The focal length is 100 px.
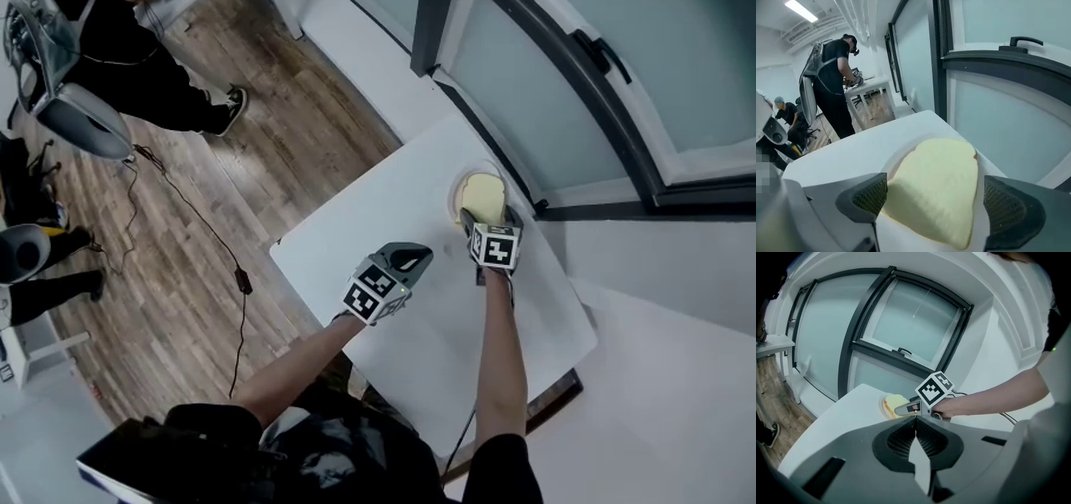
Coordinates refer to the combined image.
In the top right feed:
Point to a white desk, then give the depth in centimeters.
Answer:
(875, 82), 105.7 centimeters

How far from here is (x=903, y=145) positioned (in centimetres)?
20.1

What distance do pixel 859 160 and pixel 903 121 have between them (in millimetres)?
152

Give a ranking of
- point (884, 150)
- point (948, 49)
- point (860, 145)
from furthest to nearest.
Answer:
point (948, 49), point (860, 145), point (884, 150)

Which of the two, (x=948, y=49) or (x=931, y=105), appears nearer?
(x=948, y=49)

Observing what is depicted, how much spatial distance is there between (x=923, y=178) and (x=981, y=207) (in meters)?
0.09

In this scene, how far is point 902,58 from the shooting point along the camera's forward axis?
1619mm

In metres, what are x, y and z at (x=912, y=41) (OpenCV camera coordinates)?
(-0.050, -1.044, 1.009)

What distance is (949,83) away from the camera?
659mm

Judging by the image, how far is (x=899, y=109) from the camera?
6.434ft

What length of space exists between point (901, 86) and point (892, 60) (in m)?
1.06

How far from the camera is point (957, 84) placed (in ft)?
2.01

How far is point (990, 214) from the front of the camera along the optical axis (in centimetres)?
4.7

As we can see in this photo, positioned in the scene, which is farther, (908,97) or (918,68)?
(908,97)

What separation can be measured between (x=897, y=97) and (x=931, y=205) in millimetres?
2606

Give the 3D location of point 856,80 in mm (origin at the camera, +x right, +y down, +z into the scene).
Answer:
(-693, -534, 1065)

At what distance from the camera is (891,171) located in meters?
0.16

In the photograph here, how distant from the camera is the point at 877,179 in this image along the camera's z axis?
2.60 inches
